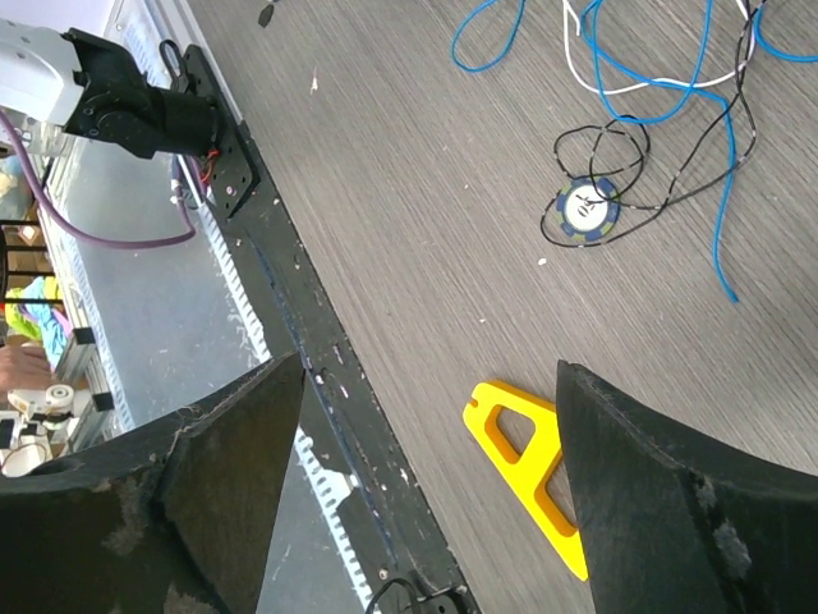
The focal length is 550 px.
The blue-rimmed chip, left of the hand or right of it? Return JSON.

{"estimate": "right"}

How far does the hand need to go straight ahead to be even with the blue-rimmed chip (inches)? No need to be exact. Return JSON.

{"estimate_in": 7}

